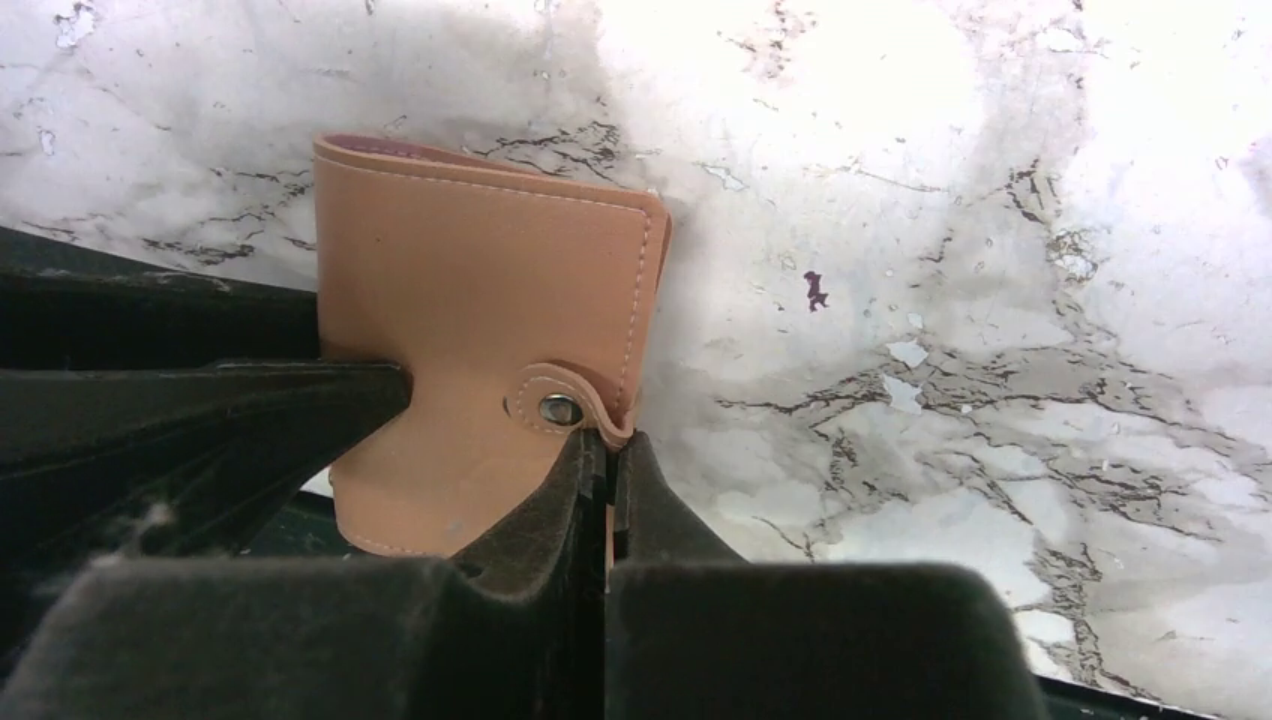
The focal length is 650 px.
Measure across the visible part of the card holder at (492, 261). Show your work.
Physical size ≈ 7.4 cm
Opposite edges: (323, 345), (644, 345)
Apparent size = 644 - 323 = 321 px
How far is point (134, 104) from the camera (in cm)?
15.1
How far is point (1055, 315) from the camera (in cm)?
14.1
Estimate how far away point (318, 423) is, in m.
0.13
